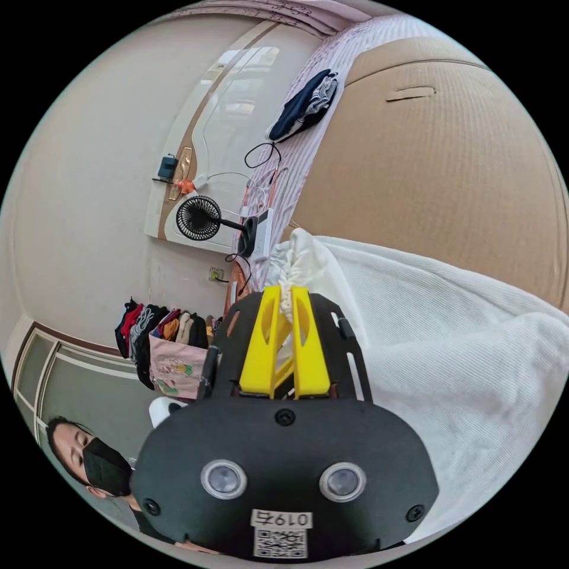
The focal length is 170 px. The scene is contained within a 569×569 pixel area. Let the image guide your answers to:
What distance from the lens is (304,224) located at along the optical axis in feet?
2.135

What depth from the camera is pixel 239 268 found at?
63.58 inches

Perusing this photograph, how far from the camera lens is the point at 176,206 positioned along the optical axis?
4.218ft

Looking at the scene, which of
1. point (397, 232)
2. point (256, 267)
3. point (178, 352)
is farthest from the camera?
point (178, 352)

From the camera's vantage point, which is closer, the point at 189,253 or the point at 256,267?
the point at 256,267

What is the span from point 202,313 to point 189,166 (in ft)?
6.352

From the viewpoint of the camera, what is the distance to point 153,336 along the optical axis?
1.566m

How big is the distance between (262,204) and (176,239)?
1045mm

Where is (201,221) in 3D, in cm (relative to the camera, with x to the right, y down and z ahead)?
(-51.6, -42.8, 94.7)

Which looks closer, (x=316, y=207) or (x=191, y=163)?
(x=316, y=207)

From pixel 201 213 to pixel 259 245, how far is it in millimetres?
439

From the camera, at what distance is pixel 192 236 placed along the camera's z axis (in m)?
0.975

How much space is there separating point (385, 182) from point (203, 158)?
4.990 feet

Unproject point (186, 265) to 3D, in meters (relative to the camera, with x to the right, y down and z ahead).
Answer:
(-1.186, -0.281, 1.869)

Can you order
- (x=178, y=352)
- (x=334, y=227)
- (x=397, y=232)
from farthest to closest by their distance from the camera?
(x=178, y=352), (x=334, y=227), (x=397, y=232)

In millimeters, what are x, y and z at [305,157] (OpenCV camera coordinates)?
(119, -679, 709)

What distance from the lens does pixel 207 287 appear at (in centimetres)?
213.9

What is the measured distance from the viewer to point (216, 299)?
2.282 meters

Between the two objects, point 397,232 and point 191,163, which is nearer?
point 397,232

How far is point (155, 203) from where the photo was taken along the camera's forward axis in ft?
3.957

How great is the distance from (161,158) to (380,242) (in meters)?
1.843

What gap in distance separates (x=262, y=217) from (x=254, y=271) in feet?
1.119

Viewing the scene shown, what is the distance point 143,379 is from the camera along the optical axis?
1.719 metres
